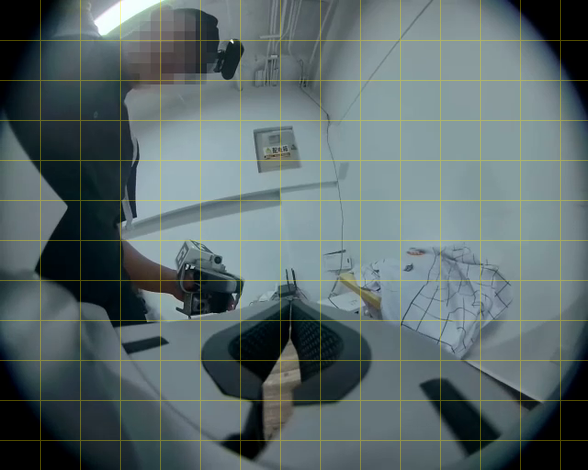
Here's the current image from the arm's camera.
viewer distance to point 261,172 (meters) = 1.4
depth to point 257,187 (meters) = 1.4
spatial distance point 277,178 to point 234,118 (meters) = 1.0
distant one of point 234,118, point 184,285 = point 234,118
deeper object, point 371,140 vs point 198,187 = point 198,187
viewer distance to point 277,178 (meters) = 1.4
